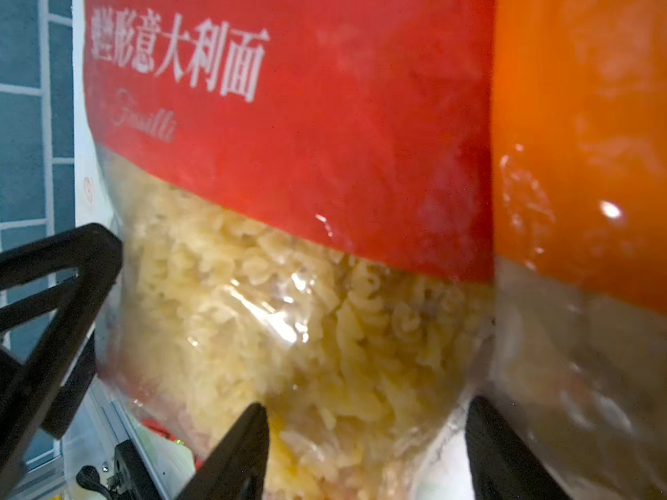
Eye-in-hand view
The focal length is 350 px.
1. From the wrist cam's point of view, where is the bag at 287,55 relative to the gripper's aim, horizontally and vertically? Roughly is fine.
That's 14 millimetres to the left and 84 millimetres up.
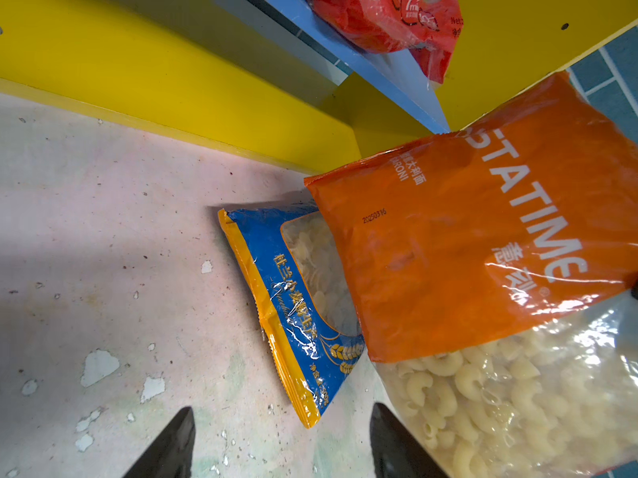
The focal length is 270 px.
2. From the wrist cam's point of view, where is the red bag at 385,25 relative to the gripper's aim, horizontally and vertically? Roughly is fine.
That's 72 millimetres to the right and 138 millimetres up.
